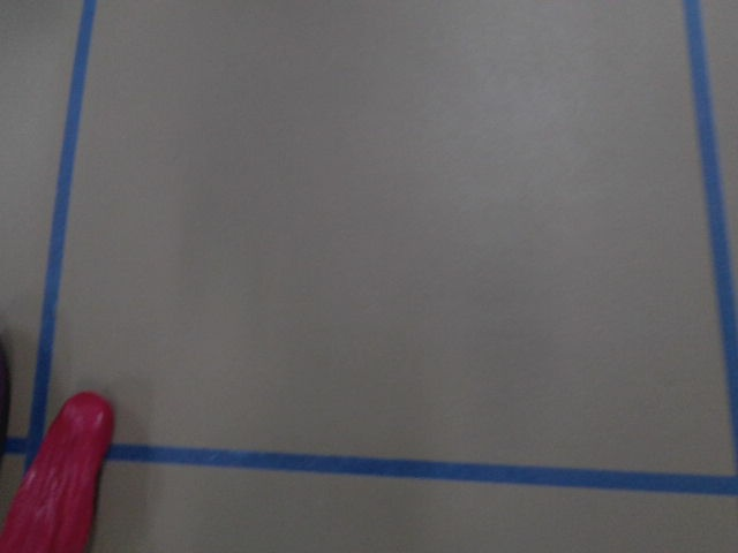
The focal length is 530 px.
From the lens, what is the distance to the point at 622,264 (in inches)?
11.85

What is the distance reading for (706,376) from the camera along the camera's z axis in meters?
0.286

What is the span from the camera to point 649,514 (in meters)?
0.277

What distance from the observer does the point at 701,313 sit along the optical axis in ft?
0.959

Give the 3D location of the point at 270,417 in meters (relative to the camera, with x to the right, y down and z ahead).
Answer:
(-0.057, 0.082, 0.306)

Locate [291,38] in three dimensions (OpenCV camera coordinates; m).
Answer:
(-0.051, -0.155, 0.348)

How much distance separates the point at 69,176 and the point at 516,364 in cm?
30.4

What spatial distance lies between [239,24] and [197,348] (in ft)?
0.703

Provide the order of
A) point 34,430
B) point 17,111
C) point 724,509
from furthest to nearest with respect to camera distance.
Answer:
point 17,111 > point 34,430 > point 724,509

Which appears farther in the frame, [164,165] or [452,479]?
[164,165]

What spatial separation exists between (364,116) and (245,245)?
0.110m

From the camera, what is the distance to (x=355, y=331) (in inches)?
12.20

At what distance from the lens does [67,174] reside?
34.7 cm

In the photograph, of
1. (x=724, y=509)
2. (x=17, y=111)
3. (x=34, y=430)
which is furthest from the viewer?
(x=17, y=111)

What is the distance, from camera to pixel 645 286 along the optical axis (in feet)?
0.977

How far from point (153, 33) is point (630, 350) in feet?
1.184

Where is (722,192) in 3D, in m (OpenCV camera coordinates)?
(0.202, -0.047, 0.303)

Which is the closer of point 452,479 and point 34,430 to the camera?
point 452,479

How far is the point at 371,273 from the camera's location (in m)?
0.315

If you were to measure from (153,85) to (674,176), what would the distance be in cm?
32.9

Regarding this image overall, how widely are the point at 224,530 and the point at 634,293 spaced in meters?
0.266

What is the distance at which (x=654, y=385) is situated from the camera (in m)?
0.288

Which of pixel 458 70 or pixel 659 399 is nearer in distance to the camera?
pixel 659 399
